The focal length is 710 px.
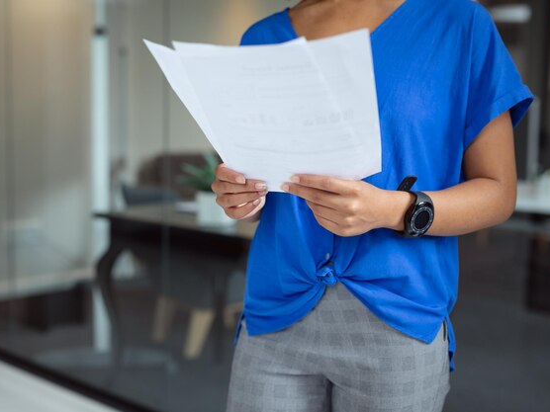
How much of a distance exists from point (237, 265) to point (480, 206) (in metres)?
1.28

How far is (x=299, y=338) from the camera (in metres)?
1.11

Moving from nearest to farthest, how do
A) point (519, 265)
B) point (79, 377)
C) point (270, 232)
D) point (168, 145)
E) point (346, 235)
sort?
point (346, 235)
point (270, 232)
point (519, 265)
point (168, 145)
point (79, 377)

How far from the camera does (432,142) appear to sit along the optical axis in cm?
106

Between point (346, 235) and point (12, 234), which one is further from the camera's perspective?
point (12, 234)

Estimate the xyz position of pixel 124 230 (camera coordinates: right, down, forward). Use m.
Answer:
(-0.57, 0.09, 2.67)

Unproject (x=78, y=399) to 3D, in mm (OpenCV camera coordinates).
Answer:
(-782, 772, 2821)

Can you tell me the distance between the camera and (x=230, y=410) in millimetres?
1215

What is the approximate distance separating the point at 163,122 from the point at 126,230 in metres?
0.49

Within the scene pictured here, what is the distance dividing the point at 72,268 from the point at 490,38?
2.23 m

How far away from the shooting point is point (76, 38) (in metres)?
2.78

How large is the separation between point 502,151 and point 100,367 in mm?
2120

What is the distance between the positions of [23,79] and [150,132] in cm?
91

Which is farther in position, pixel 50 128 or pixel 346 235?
pixel 50 128

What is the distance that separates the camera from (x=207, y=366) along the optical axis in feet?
7.75

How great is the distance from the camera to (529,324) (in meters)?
1.79

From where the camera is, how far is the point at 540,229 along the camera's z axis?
182cm

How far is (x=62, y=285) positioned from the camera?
9.65ft

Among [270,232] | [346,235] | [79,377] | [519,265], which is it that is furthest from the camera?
[79,377]

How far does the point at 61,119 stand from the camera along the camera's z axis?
9.44ft

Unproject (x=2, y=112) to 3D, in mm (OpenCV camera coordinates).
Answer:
(-1221, -421, 3170)

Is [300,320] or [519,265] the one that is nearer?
[300,320]

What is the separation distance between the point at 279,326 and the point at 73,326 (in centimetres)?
195
